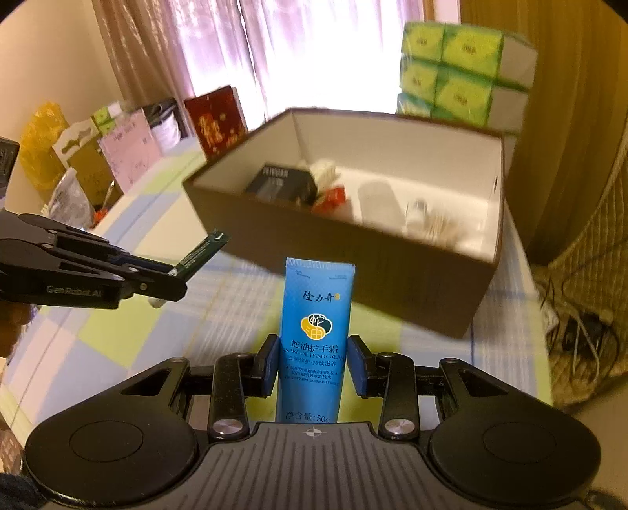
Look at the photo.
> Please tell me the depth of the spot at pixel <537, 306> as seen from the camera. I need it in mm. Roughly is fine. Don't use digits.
Two hundred fifty-four millimetres.
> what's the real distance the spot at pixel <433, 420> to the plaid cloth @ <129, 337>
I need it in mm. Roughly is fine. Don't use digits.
Three hundred forty-seven millimetres.
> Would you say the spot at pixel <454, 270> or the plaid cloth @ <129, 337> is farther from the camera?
The plaid cloth @ <129, 337>.
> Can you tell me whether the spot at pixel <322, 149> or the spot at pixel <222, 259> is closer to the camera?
The spot at pixel <222, 259>.
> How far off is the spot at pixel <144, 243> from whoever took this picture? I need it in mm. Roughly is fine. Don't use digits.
Four hundred thirty-one millimetres.
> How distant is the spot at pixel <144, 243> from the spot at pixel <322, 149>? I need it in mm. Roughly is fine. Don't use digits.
Three hundred thirty-four millimetres.
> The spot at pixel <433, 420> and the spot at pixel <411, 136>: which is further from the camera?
The spot at pixel <411, 136>.
